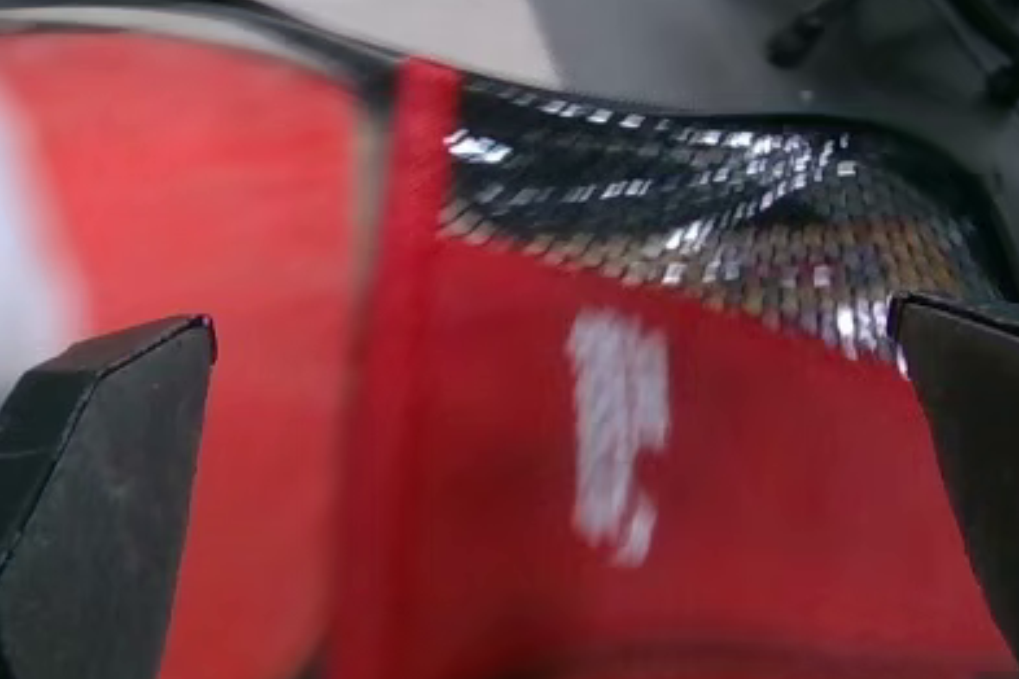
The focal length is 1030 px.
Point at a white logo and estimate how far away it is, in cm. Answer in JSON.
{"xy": [620, 369], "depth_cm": 16.8}
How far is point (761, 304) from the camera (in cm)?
17.7
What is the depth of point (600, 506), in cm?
15.3
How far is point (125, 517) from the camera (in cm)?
7.7
